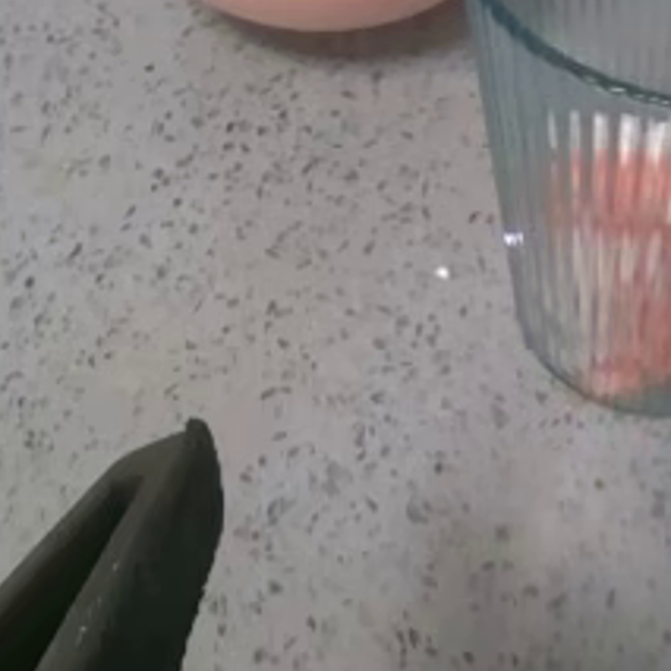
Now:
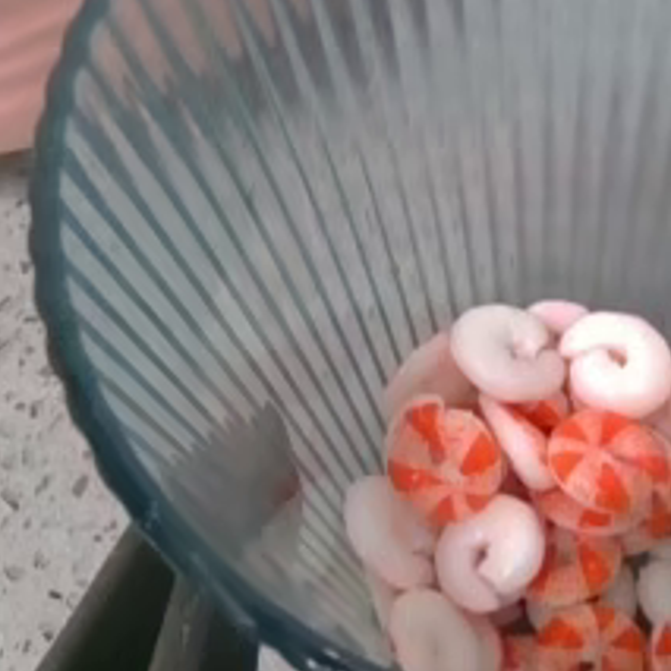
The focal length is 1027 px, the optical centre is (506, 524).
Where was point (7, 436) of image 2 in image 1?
[320, 215]
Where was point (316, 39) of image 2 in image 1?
out of view
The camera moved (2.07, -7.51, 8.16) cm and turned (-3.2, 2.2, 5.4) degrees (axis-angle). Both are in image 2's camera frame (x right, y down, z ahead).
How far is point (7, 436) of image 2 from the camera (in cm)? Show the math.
In image 1: (320, 215)
Lens distortion: small
With the camera's turn undone = (320, 215) rotated by (3.2, -2.2, -5.4) degrees = (243, 170)
Disparity in y = 170 - 436 = -266 px
Pixels from centre = 170 - 524 = -354 px
Depth = (focal length * move down - pixels from centre * move ahead) / disparity = (1027 * (-7.51) - (-354) * 8.16) / (-266) = (-7712.77 - (-2888.64)) / (-266) = -4824.13 / (-266) = 18.1 cm
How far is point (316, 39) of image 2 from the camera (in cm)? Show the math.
In image 1: out of view, so can't triangulate
Estimated depth ≈ 11.2 cm
